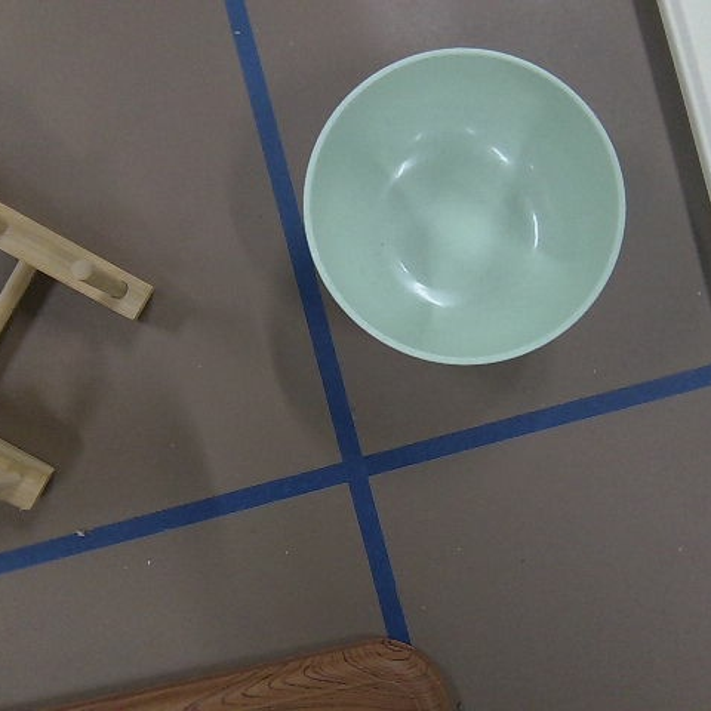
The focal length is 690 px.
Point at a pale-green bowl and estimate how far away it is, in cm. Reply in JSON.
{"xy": [465, 196], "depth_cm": 33.0}
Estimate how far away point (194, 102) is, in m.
0.347
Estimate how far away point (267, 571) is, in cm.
33.4
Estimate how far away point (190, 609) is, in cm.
33.3
